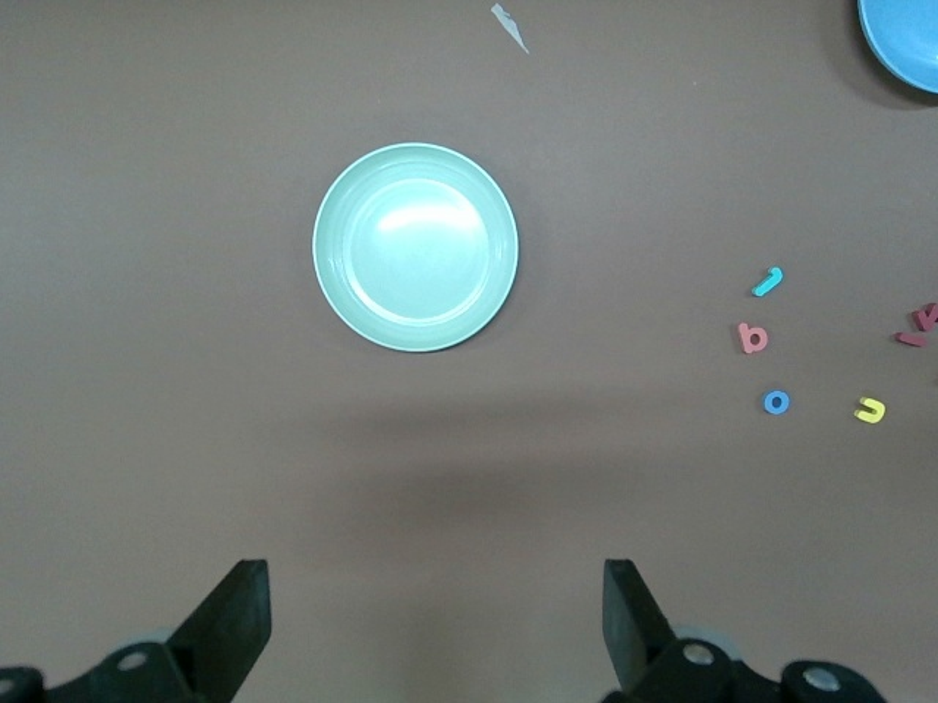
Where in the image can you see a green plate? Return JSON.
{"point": [414, 248]}
